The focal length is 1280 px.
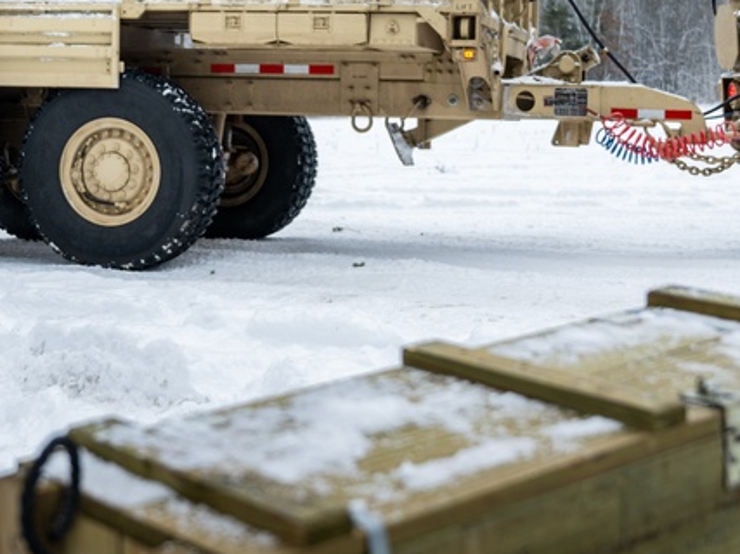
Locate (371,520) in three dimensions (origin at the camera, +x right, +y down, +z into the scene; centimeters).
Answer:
(0, 28, 150)

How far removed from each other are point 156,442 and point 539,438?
0.52 metres

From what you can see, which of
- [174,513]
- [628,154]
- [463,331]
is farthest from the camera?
[628,154]

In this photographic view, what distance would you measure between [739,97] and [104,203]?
435 cm

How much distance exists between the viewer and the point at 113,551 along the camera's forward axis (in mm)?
1575

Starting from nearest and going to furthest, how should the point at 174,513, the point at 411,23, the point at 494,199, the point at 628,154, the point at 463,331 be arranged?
the point at 174,513, the point at 463,331, the point at 411,23, the point at 628,154, the point at 494,199

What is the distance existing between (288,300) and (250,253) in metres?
2.13

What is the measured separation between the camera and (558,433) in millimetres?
1792

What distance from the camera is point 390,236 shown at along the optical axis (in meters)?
9.57

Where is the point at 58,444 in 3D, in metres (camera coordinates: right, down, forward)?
(-0.40, 0.21, 1.65)

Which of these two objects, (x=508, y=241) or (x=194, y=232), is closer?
(x=194, y=232)

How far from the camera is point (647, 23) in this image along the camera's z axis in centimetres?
3649

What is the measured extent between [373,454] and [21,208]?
803 cm

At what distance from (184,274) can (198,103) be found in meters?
1.29

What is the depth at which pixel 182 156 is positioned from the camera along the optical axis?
7.37 meters

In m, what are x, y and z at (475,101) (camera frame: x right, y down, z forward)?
(0.62, -1.03, 7.43)

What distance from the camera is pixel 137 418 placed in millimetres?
4248

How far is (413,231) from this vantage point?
32.5 feet

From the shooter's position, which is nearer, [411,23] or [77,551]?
[77,551]

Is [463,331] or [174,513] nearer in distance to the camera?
[174,513]

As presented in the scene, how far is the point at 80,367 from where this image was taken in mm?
4728

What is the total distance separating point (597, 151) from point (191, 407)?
1537cm

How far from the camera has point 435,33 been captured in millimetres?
7128
